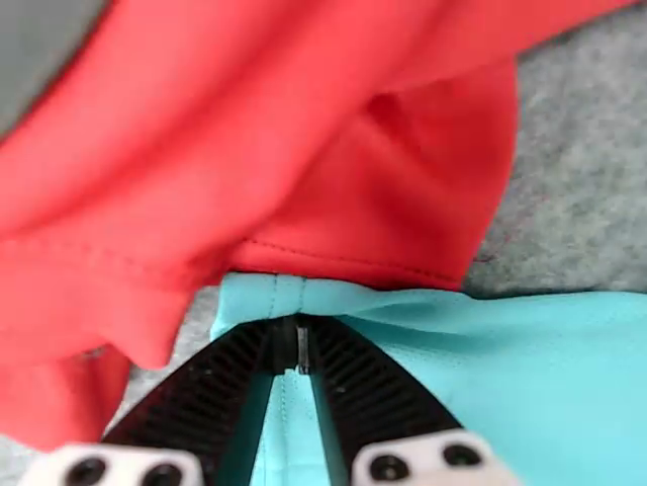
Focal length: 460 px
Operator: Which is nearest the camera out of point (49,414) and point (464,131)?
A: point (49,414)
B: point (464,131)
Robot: B
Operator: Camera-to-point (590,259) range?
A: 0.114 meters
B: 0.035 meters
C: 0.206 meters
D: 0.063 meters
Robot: A
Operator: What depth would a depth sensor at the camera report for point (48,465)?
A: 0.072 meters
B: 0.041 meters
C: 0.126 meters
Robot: A
